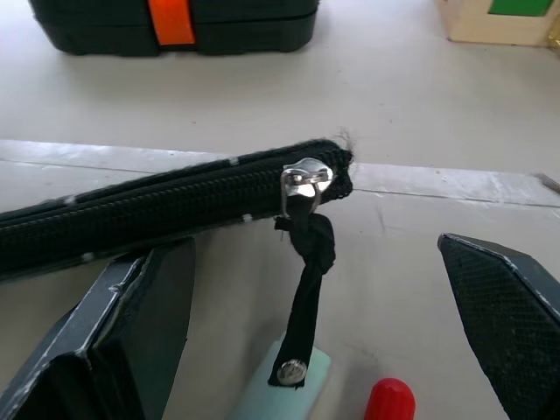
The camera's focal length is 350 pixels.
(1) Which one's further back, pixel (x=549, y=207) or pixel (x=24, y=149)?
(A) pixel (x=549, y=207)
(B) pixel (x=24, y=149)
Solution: (B)
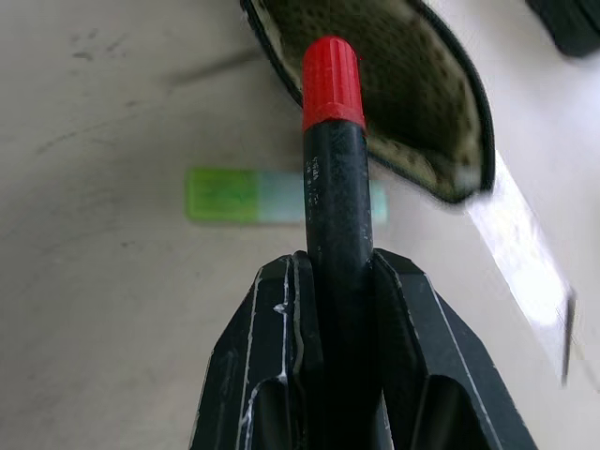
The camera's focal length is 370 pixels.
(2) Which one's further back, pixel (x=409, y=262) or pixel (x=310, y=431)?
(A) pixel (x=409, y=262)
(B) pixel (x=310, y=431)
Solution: (A)
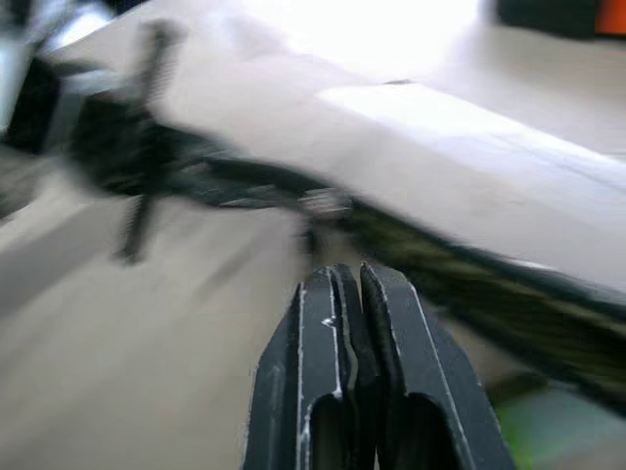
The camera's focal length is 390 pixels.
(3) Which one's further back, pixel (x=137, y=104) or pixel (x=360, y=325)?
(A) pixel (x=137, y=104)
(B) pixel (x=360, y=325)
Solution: (A)
